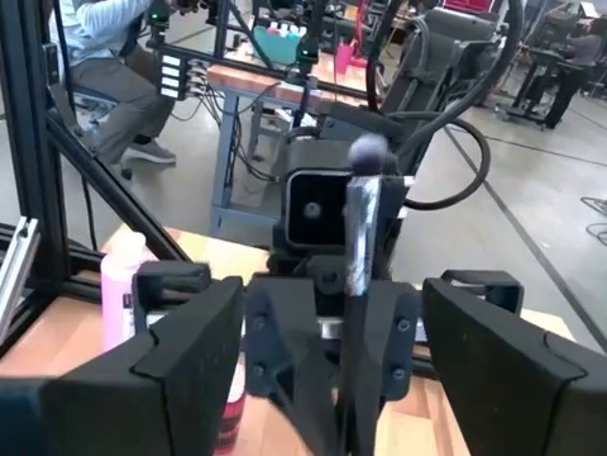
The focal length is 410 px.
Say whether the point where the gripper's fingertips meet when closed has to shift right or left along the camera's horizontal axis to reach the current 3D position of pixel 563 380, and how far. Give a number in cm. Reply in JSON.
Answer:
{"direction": "right", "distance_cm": 2.8}

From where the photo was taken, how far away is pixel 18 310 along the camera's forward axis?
46.8 centimetres

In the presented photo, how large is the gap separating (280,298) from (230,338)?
8.3 cm

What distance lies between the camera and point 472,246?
8.727ft

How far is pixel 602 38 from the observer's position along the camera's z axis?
4910 mm

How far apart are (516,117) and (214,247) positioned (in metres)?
5.975

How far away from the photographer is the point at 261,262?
0.645m

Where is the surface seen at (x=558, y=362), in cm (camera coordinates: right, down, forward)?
(4.0, 2.1, 6.4)

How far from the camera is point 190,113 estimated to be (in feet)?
11.064

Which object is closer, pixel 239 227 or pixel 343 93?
pixel 343 93

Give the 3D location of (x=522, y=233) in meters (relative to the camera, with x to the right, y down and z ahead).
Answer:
(1.571, 0.041, 2.946)

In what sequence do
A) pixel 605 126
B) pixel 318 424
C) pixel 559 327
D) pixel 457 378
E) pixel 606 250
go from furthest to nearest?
pixel 605 126
pixel 606 250
pixel 559 327
pixel 318 424
pixel 457 378

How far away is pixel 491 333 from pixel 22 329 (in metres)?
0.528

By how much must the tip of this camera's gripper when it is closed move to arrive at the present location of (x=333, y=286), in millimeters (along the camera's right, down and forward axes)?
(5, 11, 90)

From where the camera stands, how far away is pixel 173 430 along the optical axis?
2.44 inches

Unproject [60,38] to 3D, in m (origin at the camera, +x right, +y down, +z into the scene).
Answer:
(-0.230, -0.179, 0.381)

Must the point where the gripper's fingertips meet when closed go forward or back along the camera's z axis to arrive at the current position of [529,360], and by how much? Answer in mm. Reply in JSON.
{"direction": "back", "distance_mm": 44}

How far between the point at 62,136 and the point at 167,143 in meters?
2.557

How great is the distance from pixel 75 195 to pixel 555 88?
6.234m

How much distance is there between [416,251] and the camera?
2.472m

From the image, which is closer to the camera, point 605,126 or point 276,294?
point 276,294

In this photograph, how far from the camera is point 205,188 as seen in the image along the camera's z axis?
2.397 m

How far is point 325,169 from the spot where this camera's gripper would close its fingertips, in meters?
0.091

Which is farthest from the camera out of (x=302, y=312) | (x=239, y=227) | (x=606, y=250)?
(x=606, y=250)

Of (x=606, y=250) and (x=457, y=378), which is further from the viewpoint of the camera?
(x=606, y=250)

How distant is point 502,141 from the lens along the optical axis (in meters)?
4.946

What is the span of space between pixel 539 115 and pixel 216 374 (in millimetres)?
6453
